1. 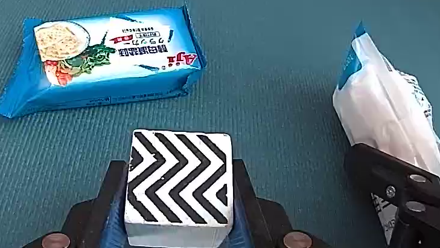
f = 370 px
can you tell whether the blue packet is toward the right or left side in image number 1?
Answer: Left
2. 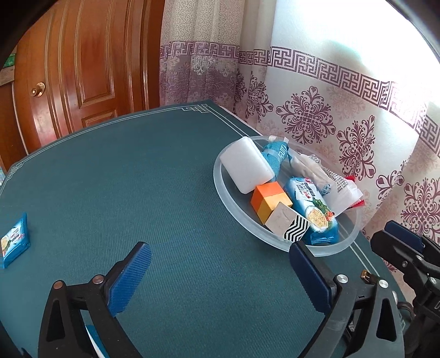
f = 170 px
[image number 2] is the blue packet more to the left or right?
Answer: Right
